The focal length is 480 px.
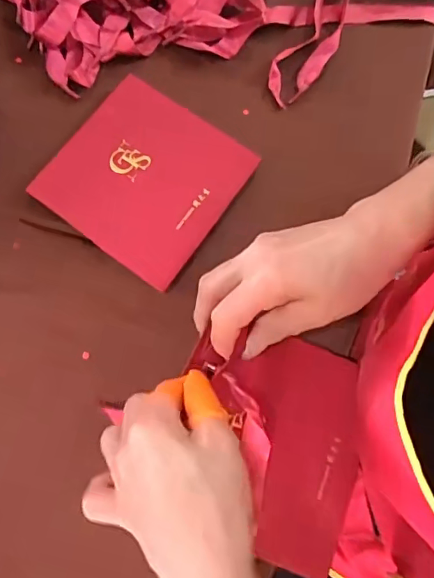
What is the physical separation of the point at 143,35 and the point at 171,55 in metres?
0.032

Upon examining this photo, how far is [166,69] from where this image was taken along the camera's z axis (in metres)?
0.411

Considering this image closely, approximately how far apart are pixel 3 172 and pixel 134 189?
114mm

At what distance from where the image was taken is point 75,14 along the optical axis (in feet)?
1.253

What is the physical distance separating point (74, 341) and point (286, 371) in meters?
0.157

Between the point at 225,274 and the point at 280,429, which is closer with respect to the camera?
the point at 225,274

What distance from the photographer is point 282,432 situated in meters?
0.356

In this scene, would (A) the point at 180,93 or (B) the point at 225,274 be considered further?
(A) the point at 180,93

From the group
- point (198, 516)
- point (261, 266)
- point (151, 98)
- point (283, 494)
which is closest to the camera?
point (198, 516)

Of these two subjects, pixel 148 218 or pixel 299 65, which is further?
pixel 299 65

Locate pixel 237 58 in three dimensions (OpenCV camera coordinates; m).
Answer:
(0.020, -0.212, 0.423)

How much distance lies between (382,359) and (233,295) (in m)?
0.101

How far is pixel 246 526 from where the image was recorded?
23.2 centimetres

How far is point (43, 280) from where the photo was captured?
37.5cm

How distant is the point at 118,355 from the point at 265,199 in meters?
0.190

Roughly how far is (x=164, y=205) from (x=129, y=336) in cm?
10.6

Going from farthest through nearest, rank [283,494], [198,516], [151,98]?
[151,98], [283,494], [198,516]

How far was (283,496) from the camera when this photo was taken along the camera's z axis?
0.355 meters

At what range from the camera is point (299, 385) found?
35.9 centimetres

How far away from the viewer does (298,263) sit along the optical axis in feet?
0.917

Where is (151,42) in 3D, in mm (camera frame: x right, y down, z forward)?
(-59, -228, 416)

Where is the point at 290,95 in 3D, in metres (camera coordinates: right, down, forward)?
(0.066, -0.172, 0.419)

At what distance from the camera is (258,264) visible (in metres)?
0.286
